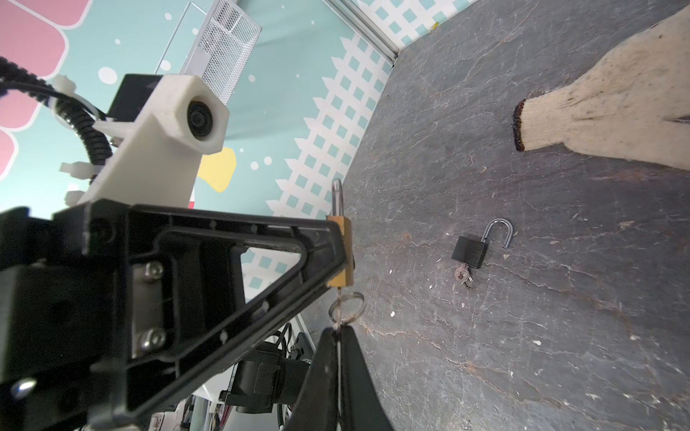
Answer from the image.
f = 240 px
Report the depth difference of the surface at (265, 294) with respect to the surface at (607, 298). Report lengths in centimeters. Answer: -9.9 cm.
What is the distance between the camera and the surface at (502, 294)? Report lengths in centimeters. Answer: 24.3 cm.
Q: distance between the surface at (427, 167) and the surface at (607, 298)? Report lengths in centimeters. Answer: 26.2 cm.
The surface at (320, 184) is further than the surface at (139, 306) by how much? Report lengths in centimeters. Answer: 64.2 cm.
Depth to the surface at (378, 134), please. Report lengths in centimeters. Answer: 59.4 cm.
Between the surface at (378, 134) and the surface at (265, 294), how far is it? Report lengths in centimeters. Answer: 55.8 cm.
